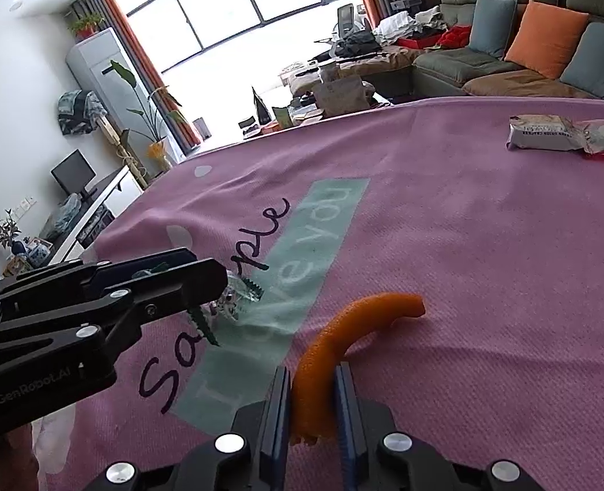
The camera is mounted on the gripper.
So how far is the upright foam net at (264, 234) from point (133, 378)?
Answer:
This photo doesn't show any upright foam net.
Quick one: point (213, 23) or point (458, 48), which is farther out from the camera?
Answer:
point (213, 23)
